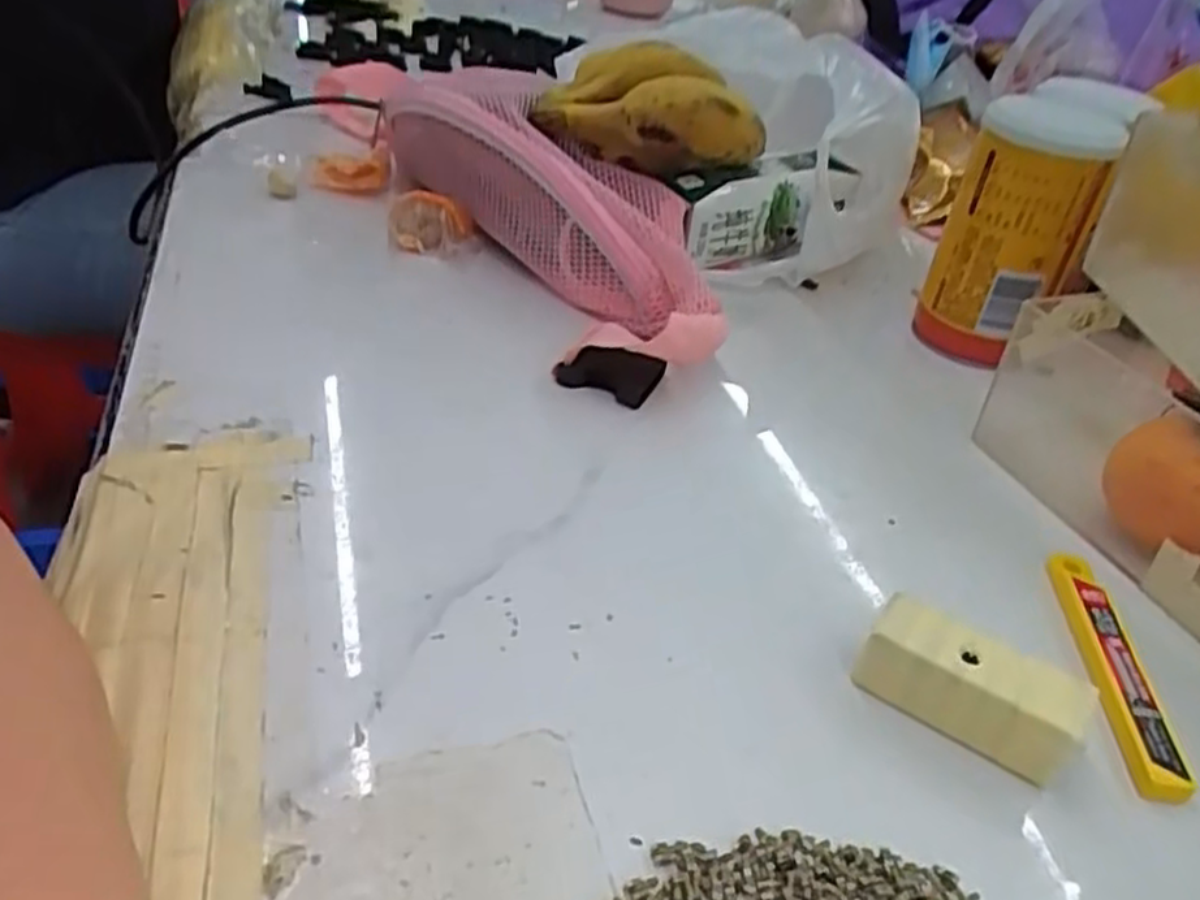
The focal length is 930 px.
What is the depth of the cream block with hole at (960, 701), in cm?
29.4
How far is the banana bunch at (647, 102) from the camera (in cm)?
51.8
